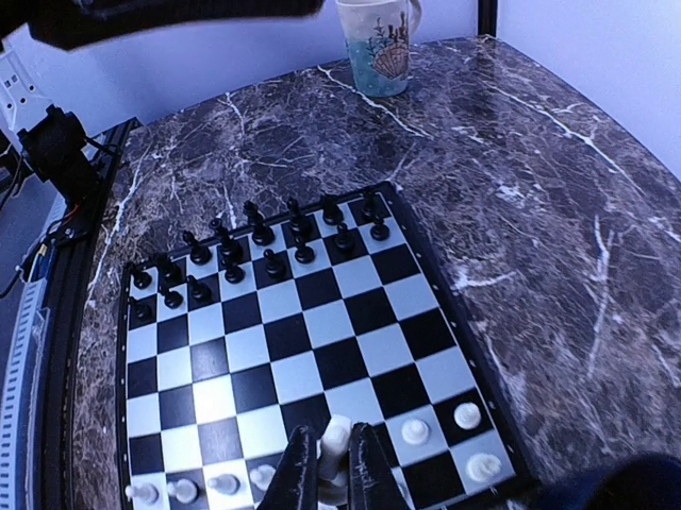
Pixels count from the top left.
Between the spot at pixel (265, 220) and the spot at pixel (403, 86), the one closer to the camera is the spot at pixel (265, 220).
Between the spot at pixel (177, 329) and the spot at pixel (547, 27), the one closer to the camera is the spot at pixel (177, 329).
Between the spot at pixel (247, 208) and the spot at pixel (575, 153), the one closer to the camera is the spot at pixel (247, 208).
